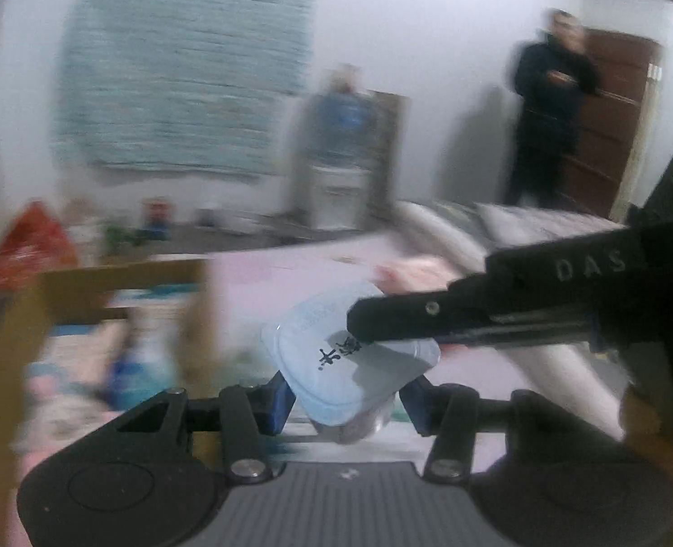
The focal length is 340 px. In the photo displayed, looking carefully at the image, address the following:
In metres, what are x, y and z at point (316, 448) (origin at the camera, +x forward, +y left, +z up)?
(0.226, 0.016, -0.130)

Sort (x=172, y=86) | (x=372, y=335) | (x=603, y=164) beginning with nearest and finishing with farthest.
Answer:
(x=372, y=335) < (x=172, y=86) < (x=603, y=164)

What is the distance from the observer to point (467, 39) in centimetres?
160.7

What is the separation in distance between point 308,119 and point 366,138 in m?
0.333

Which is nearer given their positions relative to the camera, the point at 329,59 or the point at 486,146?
the point at 329,59

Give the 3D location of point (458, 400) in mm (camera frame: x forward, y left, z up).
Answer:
(88, -35, -37)

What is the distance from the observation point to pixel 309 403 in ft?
0.354

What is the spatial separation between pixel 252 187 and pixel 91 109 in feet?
3.349

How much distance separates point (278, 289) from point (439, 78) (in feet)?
5.930

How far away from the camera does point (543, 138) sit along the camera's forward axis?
4.876 ft

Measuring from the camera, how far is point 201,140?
5.011 feet

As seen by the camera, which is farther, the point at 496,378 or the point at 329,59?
the point at 329,59

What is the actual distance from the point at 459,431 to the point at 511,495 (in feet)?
0.089

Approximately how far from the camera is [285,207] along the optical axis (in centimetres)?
191.2

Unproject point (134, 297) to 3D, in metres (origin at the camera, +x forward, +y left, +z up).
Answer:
(0.379, 0.262, -0.028)

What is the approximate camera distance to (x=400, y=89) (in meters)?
1.688

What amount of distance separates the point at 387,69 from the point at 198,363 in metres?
1.848

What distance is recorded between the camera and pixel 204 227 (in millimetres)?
1738

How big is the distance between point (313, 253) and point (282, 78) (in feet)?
4.242

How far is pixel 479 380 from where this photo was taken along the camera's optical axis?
16.08 inches

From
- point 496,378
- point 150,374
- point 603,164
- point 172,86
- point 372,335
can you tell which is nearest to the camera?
point 372,335

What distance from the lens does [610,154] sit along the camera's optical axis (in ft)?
5.842

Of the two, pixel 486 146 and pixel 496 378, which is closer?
pixel 496 378
